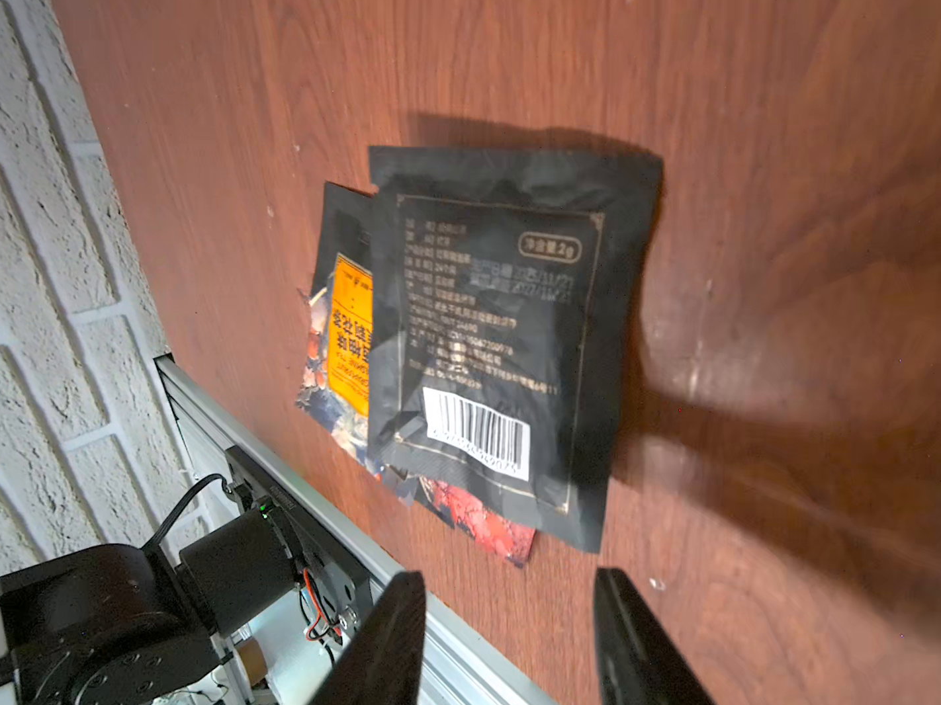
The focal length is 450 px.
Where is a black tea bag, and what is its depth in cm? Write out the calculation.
Position in the image: (502, 340)
Endpoints: (502, 516), (516, 150)
Apparent size = √((516 − 502)² + (516 − 150)²) = 366 px
Actual size ≈ 8.8 cm
Depth = focal length × actual size / apparent size = 450 × 8.8 / 366 = 10.8 cm
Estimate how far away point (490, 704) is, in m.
0.211
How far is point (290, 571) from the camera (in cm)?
31.9
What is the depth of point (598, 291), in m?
0.100
